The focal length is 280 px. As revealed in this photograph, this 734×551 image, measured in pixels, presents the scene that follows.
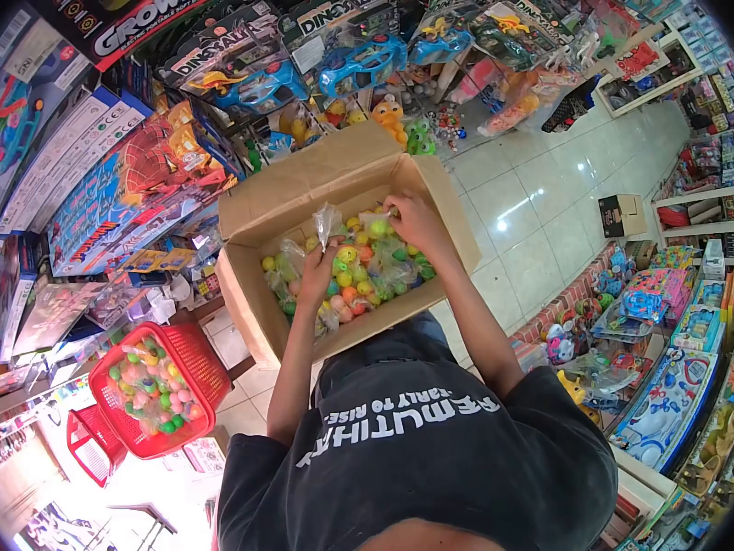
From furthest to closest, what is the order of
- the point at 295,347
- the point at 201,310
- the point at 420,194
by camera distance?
the point at 201,310 > the point at 420,194 > the point at 295,347

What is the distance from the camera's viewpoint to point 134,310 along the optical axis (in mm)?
1146

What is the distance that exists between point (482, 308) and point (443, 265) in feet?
0.304

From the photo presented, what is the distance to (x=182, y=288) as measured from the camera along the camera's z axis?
119.2cm

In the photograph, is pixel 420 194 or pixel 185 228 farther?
pixel 185 228

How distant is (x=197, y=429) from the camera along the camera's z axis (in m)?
0.580

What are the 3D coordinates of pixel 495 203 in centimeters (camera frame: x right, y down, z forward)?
(73.4, -41.2, 146.0)

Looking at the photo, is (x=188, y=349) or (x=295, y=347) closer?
(x=295, y=347)

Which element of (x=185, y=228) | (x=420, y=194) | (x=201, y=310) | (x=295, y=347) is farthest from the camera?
(x=201, y=310)

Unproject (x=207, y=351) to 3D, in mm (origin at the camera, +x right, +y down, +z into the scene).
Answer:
(-427, 204, 652)

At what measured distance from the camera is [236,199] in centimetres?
50.8

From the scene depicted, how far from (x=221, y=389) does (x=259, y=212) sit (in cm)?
48.3

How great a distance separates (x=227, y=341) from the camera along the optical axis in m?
1.408

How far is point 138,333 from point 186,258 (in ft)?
1.161

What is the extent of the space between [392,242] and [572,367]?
100.2cm

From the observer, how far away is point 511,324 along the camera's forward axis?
59.12 inches

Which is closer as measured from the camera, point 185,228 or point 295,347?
point 295,347

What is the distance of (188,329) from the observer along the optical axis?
620 mm

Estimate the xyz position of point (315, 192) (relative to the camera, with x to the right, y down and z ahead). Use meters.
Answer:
(-0.096, -0.156, 0.506)

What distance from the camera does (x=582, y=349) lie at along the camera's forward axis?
149.5cm

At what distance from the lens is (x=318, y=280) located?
47.8 cm

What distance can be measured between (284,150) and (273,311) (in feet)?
1.340

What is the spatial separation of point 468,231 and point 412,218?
0.634 ft
